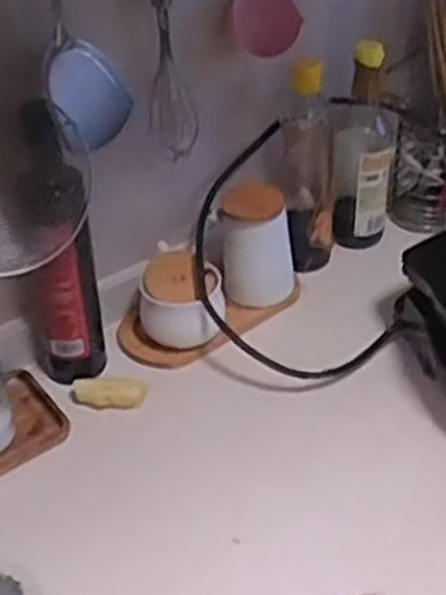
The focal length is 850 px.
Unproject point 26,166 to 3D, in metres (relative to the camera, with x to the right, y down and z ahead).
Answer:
(-0.165, -0.110, 0.710)

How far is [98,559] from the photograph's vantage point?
2.296 feet

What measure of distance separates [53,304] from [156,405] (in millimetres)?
141

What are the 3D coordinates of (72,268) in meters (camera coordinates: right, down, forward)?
(-0.136, -0.027, 0.772)

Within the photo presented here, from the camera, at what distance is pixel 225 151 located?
90.4cm

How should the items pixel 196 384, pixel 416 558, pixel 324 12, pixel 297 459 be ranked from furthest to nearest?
1. pixel 324 12
2. pixel 196 384
3. pixel 297 459
4. pixel 416 558

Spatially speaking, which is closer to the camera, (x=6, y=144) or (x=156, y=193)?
(x=6, y=144)

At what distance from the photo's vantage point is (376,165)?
3.088 ft

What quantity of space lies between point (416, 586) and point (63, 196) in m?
0.423

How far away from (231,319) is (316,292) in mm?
110

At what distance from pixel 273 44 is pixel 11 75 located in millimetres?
265

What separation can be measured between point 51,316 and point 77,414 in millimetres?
97

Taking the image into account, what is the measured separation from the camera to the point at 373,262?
982 mm

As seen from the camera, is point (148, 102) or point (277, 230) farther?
point (277, 230)

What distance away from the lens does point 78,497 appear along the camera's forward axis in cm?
74.8

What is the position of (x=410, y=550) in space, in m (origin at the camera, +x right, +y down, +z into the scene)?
(0.149, 0.200, 0.694)

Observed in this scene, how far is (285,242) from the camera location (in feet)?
2.972

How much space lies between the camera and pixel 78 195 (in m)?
0.734

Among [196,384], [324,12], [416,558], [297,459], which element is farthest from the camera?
[324,12]

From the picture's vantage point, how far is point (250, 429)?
2.610 ft

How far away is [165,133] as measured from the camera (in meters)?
0.826

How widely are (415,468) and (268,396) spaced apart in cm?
15.1

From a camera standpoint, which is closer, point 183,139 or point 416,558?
point 416,558
